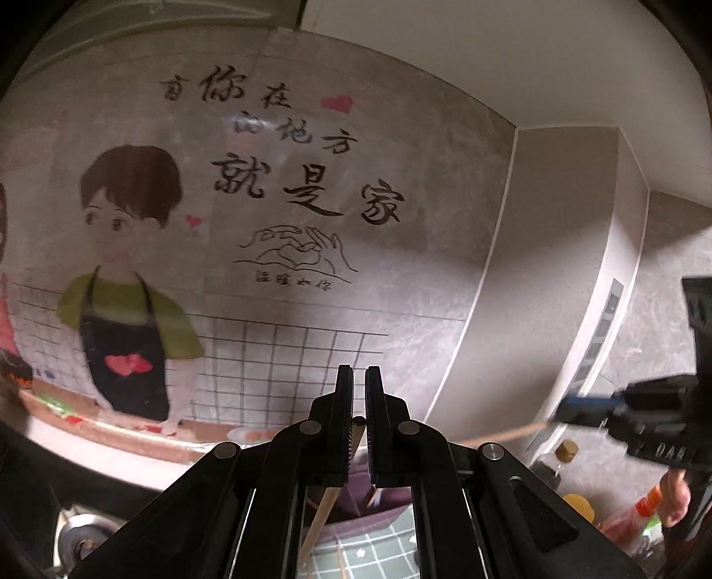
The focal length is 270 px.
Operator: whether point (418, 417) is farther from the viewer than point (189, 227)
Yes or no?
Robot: yes
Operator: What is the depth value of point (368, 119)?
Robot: about 27.7 cm
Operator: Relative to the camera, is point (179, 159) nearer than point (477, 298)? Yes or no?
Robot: yes
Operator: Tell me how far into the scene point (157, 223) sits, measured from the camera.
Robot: about 24.8 cm
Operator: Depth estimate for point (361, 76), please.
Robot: about 25.1 cm
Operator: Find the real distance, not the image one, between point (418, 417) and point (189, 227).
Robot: about 50.1 cm
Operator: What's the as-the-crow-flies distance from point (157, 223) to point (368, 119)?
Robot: about 27.9 cm
